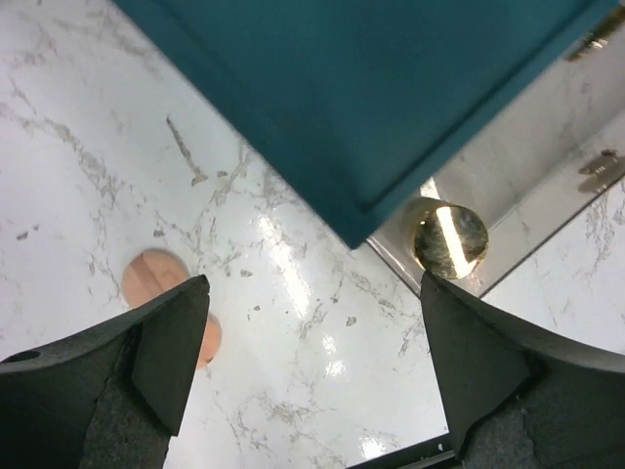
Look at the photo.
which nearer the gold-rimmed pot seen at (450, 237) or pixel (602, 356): Pixel (602, 356).
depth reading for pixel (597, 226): 12.8 inches.
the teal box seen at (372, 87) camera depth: 6.4 inches.
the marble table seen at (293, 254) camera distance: 13.4 inches.
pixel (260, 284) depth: 13.6 inches.
